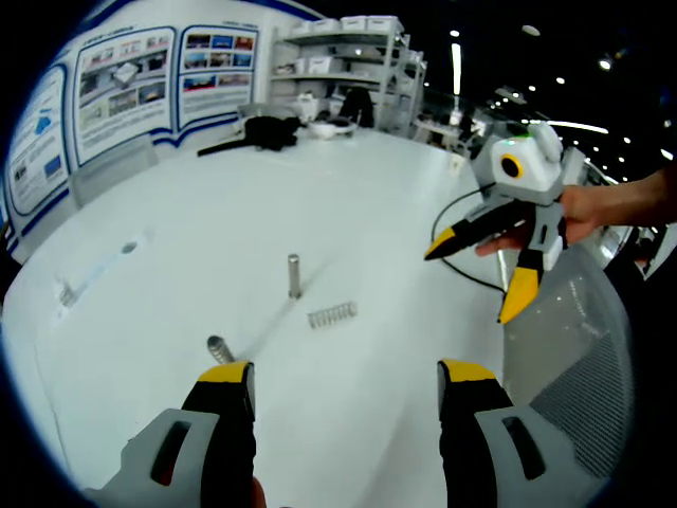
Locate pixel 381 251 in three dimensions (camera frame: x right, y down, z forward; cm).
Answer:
(6.0, -1.2, 34.4)

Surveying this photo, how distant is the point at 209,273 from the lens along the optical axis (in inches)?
10.40

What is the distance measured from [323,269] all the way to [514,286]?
0.23 metres

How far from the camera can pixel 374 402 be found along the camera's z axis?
17.3cm

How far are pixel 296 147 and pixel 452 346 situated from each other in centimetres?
83.7

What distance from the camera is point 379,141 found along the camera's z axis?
1.10 metres

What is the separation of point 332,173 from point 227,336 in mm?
507

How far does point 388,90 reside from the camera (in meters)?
2.08

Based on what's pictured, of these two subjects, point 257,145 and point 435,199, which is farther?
point 257,145

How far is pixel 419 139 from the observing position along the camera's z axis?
4251 millimetres

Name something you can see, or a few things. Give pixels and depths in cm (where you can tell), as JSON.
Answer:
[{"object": "loose spring", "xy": [330, 313], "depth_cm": 24.5}, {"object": "mesh chair", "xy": [582, 350]}, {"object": "bare metal pin", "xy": [294, 275], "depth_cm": 23.3}]

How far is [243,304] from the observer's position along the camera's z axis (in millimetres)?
238

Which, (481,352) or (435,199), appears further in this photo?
(435,199)

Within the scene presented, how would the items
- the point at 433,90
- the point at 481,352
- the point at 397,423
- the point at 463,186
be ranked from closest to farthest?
1. the point at 397,423
2. the point at 481,352
3. the point at 463,186
4. the point at 433,90

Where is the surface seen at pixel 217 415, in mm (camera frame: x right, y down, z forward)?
(-44, 56, 56)

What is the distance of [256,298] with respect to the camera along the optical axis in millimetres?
247

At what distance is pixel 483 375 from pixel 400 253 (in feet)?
0.91

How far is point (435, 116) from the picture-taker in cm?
422.7
